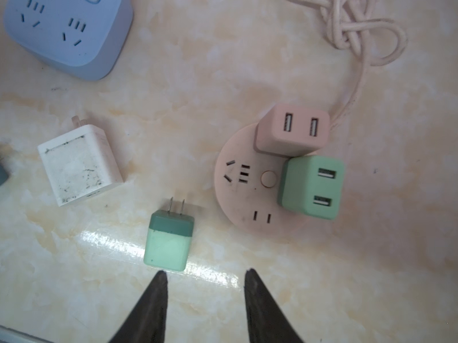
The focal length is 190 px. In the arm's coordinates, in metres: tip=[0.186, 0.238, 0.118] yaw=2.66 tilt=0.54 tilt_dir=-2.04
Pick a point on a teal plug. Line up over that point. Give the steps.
Teal plug: at (171, 226)
Spot straight below the gripper: (206, 232)
Offset right in the picture ≈ -0.033 m
Offset up in the picture ≈ 0.011 m
Picture right, in the arm's axes = (cos(yaw), sin(yaw)) = (cos(2.66), sin(2.66)) = (-0.886, 0.463)
Picture up, in the arm's axes = (-sin(yaw), cos(yaw)) = (-0.463, -0.886)
Move = offset right · picture right + offset up · picture up = -0.033 · (-0.886, 0.463) + 0.011 · (-0.463, -0.886) = (0.024, -0.025) m
Goal = tip + move = (0.186, 0.238) + (0.024, -0.025) = (0.210, 0.213) m
Distance to move = √(0.024² + (-0.025)²) = 0.035 m
Lined up to begin with (within 0.02 m)? 0.035 ≥ 0.02, so no
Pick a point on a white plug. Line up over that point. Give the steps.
White plug: at (83, 173)
Spot straight below the gripper: (206, 232)
Offset right in the picture ≈ -0.111 m
Offset up in the picture ≈ 0.056 m
Picture right, in the arm's axes = (cos(yaw), sin(yaw)) = (cos(2.66), sin(2.66)) = (-0.886, 0.463)
Picture up, in the arm's axes = (-sin(yaw), cos(yaw)) = (-0.463, -0.886)
Move = offset right · picture right + offset up · picture up = -0.111 · (-0.886, 0.463) + 0.056 · (-0.463, -0.886) = (0.072, -0.101) m
Goal = tip + move = (0.186, 0.238) + (0.072, -0.101) = (0.258, 0.137) m
Distance to move = √(0.072² + (-0.101)²) = 0.124 m
Lined up to begin with (within 0.02 m)? 0.124 ≥ 0.02, so no
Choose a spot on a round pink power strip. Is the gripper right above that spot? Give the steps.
Round pink power strip: at (247, 172)
Spot straight below the gripper: (206, 232)
Offset right in the picture ≈ 0.037 m
Offset up in the picture ≈ 0.058 m
Picture right, in the arm's axes = (cos(yaw), sin(yaw)) = (cos(2.66), sin(2.66)) = (-0.886, 0.463)
Picture up, in the arm's axes = (-sin(yaw), cos(yaw)) = (-0.463, -0.886)
Move = offset right · picture right + offset up · picture up = 0.037 · (-0.886, 0.463) + 0.058 · (-0.463, -0.886) = (-0.060, -0.034) m
Goal = tip + move = (0.186, 0.238) + (-0.060, -0.034) = (0.126, 0.204) m
Distance to move = √((-0.060)² + (-0.034)²) = 0.069 m
Lined up (within 0.02 m)? 0.069 ≥ 0.02, so no
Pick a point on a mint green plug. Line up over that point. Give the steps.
Mint green plug: at (312, 179)
Spot straight below the gripper: (206, 232)
Offset right in the picture ≈ 0.073 m
Offset up in the picture ≈ 0.051 m
Picture right, in the arm's axes = (cos(yaw), sin(yaw)) = (cos(2.66), sin(2.66)) = (-0.886, 0.463)
Picture up, in the arm's axes = (-sin(yaw), cos(yaw)) = (-0.463, -0.886)
Move = offset right · picture right + offset up · picture up = 0.073 · (-0.886, 0.463) + 0.051 · (-0.463, -0.886) = (-0.088, -0.011) m
Goal = tip + move = (0.186, 0.238) + (-0.088, -0.011) = (0.098, 0.227) m
Distance to move = √((-0.088)² + (-0.011)²) = 0.089 m
Lined up to begin with (within 0.02 m)? 0.089 ≥ 0.02, so no
